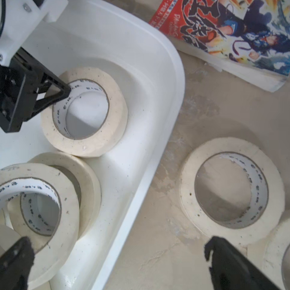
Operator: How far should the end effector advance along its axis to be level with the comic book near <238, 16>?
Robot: approximately 28.3 centimetres
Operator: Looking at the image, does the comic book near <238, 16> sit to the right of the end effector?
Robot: yes
